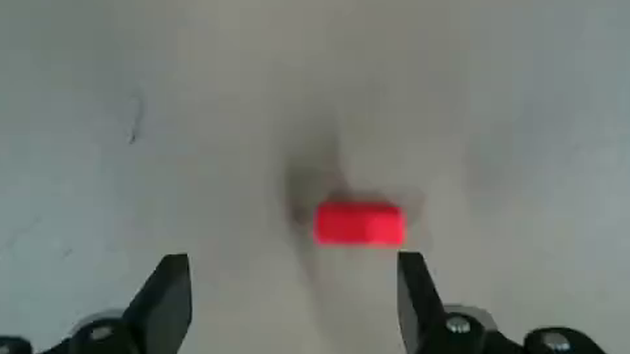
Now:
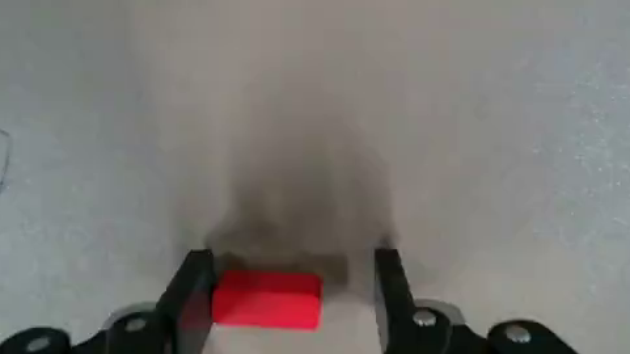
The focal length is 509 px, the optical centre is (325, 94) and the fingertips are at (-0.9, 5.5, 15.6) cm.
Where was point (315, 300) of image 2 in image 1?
[398, 225]
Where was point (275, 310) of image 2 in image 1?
[364, 233]
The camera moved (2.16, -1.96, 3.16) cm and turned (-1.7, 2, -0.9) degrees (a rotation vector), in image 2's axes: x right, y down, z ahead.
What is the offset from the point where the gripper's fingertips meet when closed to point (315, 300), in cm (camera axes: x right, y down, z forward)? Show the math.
In image 1: (398, 225)
Lens distortion: small
With the camera's turn undone = (398, 225) rotated by (1.7, -2, 0.9) degrees = (378, 209)
Shift in y = 209 − 300 = -91 px
Pixels from centre = 209 − 94 = 115 px
Depth = (focal length × move down − pixels from centre × move ahead) ÷ shift = (509 × (-1.96) − 115 × 3.16) ÷ (-91) = (-997.64 − 363.4) ÷ (-91) = -1361.04 ÷ (-91) = 15.0 cm
Right of the camera = (x − centre x) × depth ÷ focal length = (315 − 325) × 15.0 ÷ 509 = -0.3 cm
Down from the camera = (y − centre y) × depth ÷ focal length = (300 − 94) × 15.0 ÷ 509 = 6.1 cm
Offset = (right, down, depth) − fingertips = (-0.3, 6.1, 15.0) − (-0.9, 5.5, 15.6) = (0.6, 0.6, -0.6) cm
Is that point where the fingertips would close? yes
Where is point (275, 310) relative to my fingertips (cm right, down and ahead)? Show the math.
In image 1: (364, 233)
Lens distortion: small
With the camera's turn undone = (364, 233) rotated by (1.7, -2, 0.9) degrees = (344, 217)
Shift in y = 217 − 310 = -93 px
Pixels from centre = 217 − 94 = 123 px
Depth = (focal length × move down − pixels from centre × move ahead) ÷ shift = (509 × (-1.96) − 123 × 3.16) ÷ (-93) = (-997.64 − 388.68) ÷ (-93) = -1386.32 ÷ (-93) = 14.9 cm
Right of the camera = (x − centre x) × depth ÷ focal length = (275 − 325) × 14.9 ÷ 509 = -1.5 cm
Down from the camera = (y − centre y) × depth ÷ focal length = (310 − 94) × 14.9 ÷ 509 = 6.3 cm
Offset = (right, down, depth) − fingertips = (-1.5, 6.3, 14.9) − (-0.9, 5.5, 15.6) = (-0.6, 0.8, -0.7) cm
Is that point where the fingertips would close? yes
